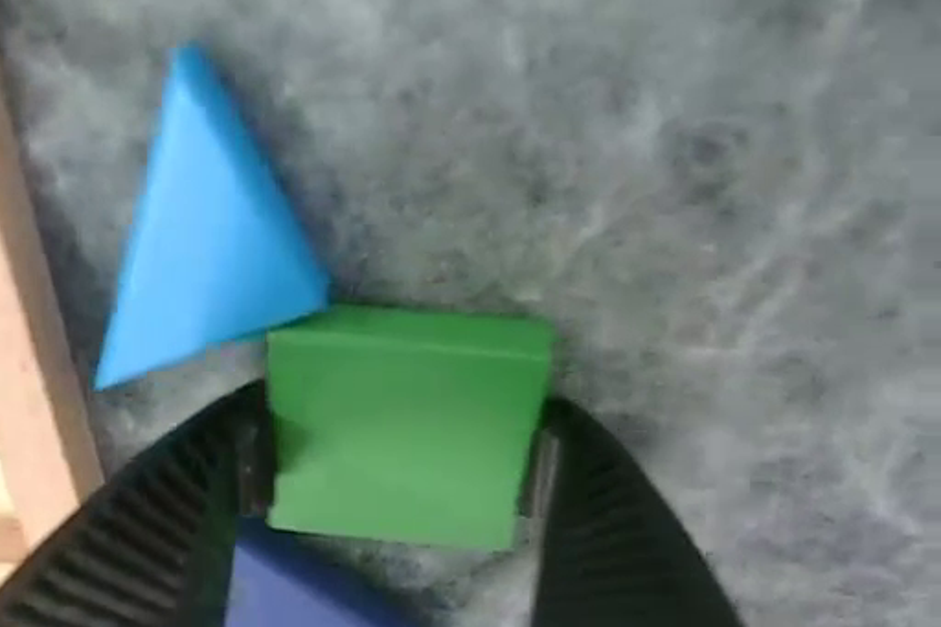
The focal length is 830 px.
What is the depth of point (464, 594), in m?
0.142
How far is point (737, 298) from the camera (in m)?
0.112
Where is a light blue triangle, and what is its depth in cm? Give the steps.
Position in the image: (208, 236)
Opposite edges: (135, 215), (316, 255)
Span in pixels = sqrt((316 - 135)**2 + (255 - 215)**2) = 185 px
True span ~ 2.4 cm
Distance = focal length * true span / span in pixels = 830 * 2.4 / 185 = 10.8 cm
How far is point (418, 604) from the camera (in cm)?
14.5
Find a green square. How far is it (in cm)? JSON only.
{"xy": [399, 427], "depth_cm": 11.9}
